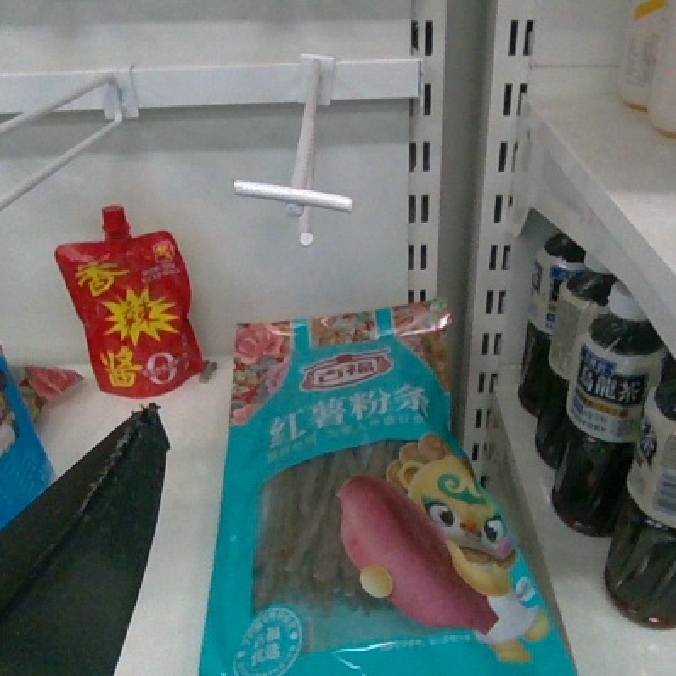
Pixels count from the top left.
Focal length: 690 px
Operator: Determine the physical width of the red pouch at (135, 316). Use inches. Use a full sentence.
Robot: The width of the red pouch at (135, 316) is 3.7 inches.
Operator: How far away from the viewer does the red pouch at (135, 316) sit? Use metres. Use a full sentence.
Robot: The camera is separated from the red pouch at (135, 316) by 0.571 metres.
